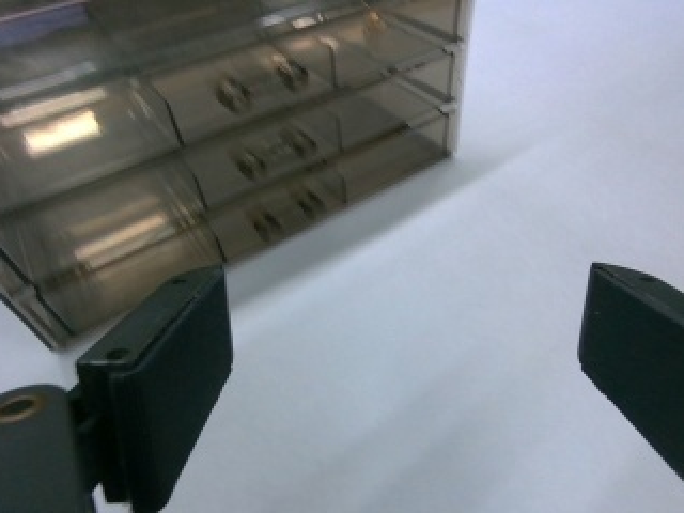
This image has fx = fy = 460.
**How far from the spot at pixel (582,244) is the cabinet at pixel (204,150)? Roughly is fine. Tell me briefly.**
Close to 7 inches.

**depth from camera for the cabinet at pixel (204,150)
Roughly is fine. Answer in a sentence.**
It's roughly 8 inches from the lens.

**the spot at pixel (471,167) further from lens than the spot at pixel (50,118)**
Yes.

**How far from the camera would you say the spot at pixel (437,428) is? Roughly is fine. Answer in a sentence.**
It's about 7 inches away.

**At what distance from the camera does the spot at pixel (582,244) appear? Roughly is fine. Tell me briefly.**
Estimated at 9 inches.

